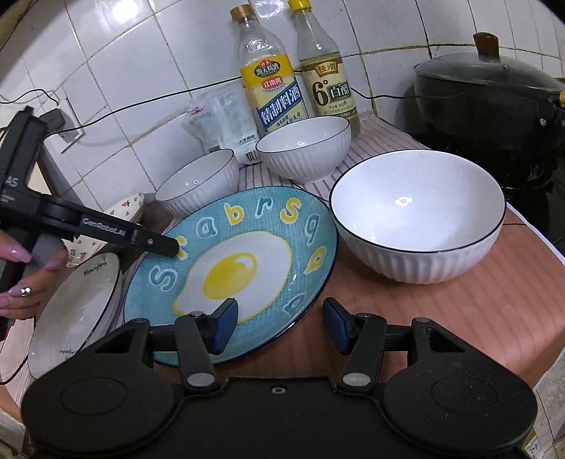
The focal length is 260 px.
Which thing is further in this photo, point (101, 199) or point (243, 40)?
point (101, 199)

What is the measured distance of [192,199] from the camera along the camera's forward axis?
286 mm

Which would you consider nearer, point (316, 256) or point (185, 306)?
point (316, 256)

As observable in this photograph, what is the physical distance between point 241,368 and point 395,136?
14.60 inches

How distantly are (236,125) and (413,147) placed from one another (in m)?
0.276

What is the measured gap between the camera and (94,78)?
1.055 ft

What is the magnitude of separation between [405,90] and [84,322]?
0.651 m

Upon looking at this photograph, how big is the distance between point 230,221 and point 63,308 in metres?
0.277

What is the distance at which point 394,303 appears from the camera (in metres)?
0.161

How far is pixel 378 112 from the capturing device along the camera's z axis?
42.6 centimetres

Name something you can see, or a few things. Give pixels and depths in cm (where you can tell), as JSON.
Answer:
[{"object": "black lidded pot", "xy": [487, 106]}, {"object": "pink-patterned plate", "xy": [123, 212]}, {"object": "plain white plate", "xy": [77, 310], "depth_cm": 27.0}, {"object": "blue fried-egg plate", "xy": [232, 264], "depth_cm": 24.3}]

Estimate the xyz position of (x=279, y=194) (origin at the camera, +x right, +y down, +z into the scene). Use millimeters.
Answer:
(1, -51, 264)

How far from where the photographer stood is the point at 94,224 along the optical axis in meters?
0.176

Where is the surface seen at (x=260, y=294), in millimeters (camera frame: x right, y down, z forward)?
(-14, 40, 205)

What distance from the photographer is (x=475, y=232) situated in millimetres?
144

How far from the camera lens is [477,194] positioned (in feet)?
0.479

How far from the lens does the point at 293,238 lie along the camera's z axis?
234 mm

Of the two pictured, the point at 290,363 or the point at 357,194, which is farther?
the point at 357,194
